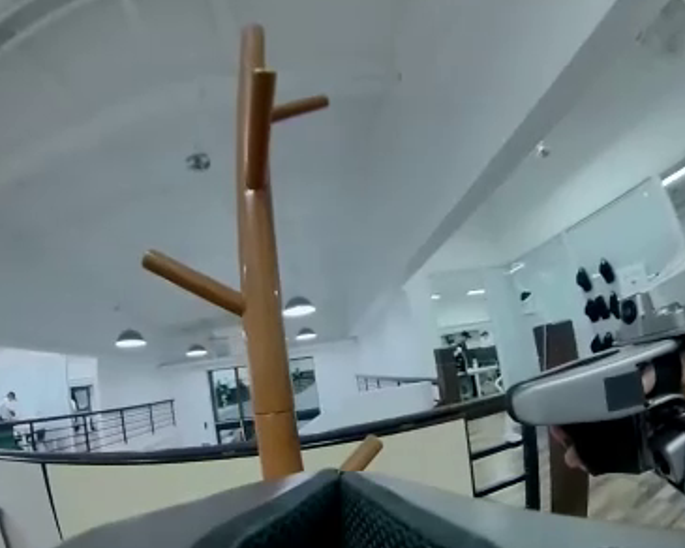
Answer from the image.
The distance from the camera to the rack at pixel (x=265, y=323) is 0.2 meters.
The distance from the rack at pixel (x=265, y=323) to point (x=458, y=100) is 2.0 meters.
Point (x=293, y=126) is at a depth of 2.8 meters.
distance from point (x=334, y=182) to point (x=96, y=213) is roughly 3.2 meters
